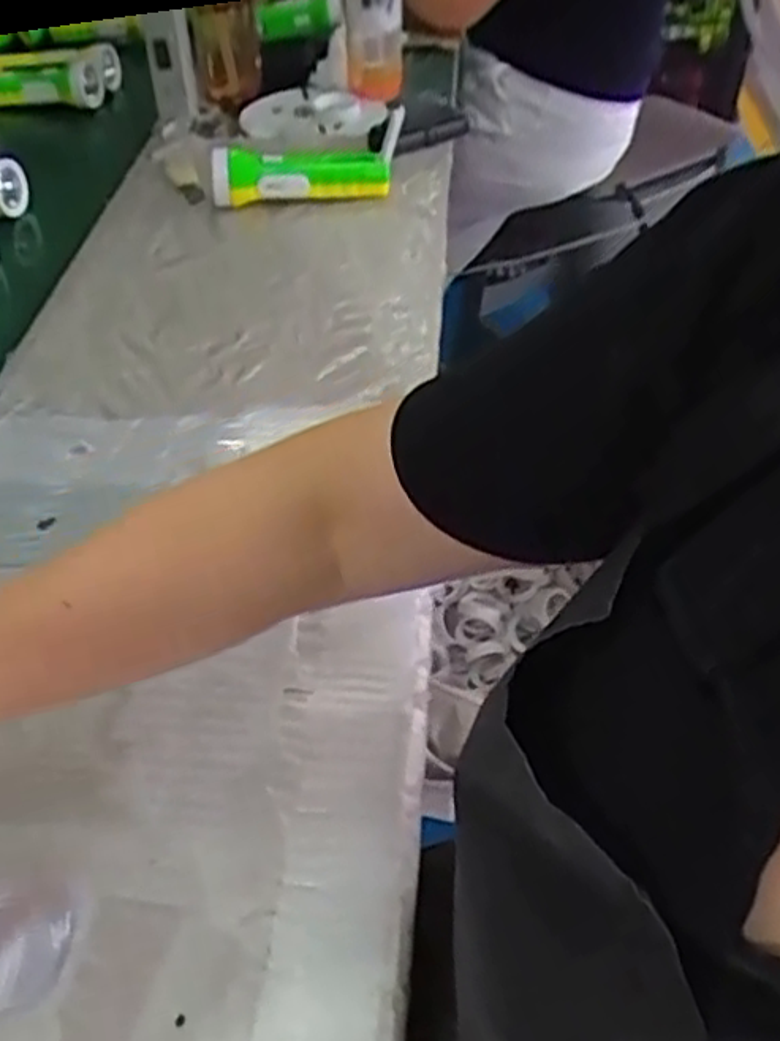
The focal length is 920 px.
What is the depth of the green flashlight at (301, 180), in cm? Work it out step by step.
Edge pixels: (211, 176), (391, 176)
True span ≈ 16.5 cm
Apparent span = 391 - 211 = 180 px
Depth = focal length · true span / apparent span = 920 · 16.5 / 180 = 84.3 cm
